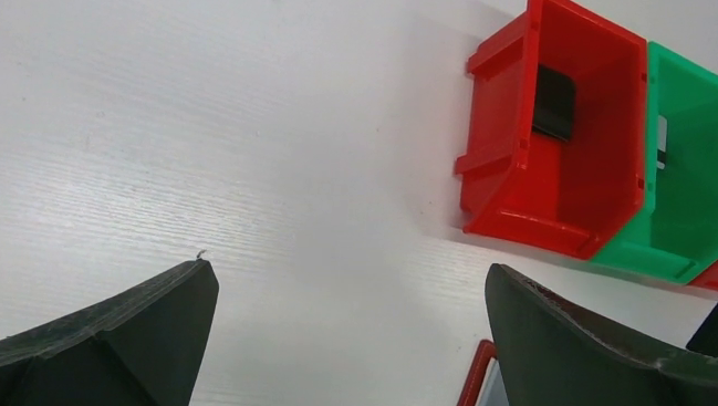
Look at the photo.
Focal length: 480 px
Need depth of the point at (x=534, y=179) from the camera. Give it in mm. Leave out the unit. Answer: 410
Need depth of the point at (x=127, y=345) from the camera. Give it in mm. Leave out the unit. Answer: 96
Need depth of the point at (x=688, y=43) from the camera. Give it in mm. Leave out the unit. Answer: 532
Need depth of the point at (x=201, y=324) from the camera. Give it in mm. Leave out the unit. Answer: 138
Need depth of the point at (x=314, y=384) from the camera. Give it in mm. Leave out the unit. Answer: 315
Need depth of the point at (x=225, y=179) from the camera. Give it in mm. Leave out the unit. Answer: 314
